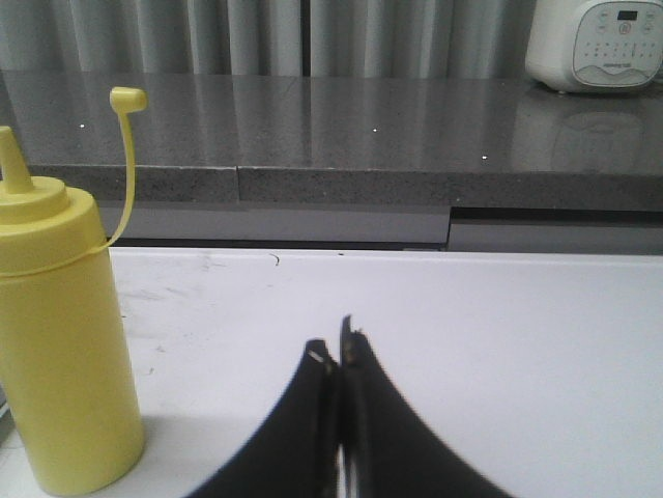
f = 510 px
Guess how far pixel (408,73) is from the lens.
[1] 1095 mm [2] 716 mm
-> [1]
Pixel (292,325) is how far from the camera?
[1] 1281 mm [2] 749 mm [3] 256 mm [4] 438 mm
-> [4]
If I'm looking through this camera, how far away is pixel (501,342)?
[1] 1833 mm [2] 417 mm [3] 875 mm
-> [2]
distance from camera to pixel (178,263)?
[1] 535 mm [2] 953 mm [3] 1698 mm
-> [1]
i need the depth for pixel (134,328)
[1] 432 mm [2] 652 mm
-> [1]
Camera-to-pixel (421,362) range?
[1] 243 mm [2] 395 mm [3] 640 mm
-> [2]
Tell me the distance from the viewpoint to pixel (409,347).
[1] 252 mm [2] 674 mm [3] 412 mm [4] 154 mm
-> [3]
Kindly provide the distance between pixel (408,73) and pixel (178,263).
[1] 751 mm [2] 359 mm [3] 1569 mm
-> [1]
